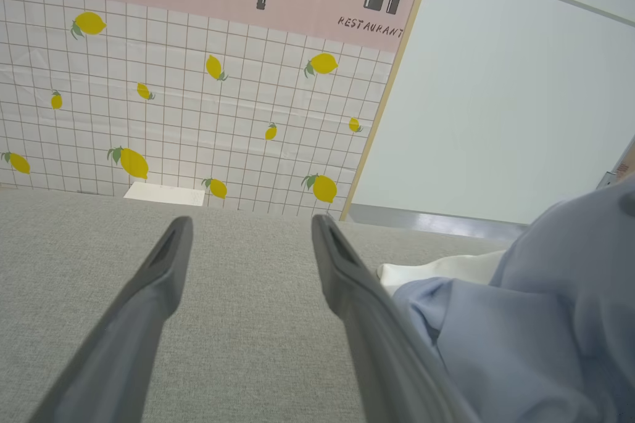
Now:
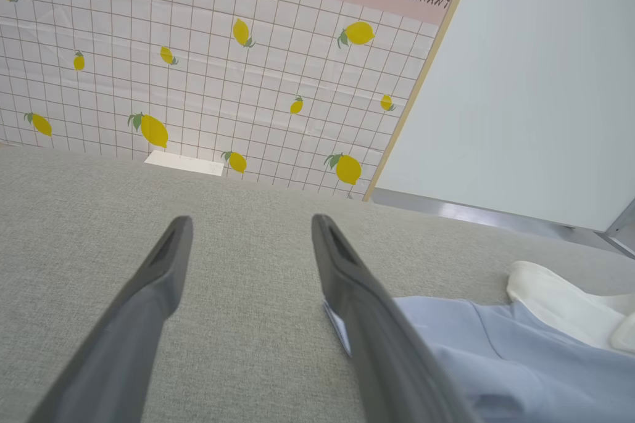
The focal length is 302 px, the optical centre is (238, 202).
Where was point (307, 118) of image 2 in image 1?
[281, 143]
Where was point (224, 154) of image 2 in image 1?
[205, 181]
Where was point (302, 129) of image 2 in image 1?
[278, 154]
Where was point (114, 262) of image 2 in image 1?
[107, 300]
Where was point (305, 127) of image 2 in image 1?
[281, 152]
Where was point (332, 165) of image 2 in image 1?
[309, 185]
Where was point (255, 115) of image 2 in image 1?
[232, 143]
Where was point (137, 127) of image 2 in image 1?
[116, 160]
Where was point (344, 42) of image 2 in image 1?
[310, 72]
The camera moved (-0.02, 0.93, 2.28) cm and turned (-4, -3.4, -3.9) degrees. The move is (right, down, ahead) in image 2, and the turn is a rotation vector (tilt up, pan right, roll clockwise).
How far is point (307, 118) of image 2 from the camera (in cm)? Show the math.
Match in image 1: (281, 143)
Lens distortion: small
With the camera's turn undone = (281, 143) rotated by (4, 3.4, 3.9) degrees = (305, 124)
Shift in y = 124 - 118 = 6 px, too small to triangulate
Depth by eye ≈ 84.2 cm
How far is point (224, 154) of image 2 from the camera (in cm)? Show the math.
Match in image 1: (205, 181)
Lens distortion: small
With the camera's turn undone = (205, 181) rotated by (4, 3.4, 3.9) degrees = (225, 158)
Shift in y = 158 - 154 = 4 px, too small to triangulate
Depth by eye ≈ 91.7 cm
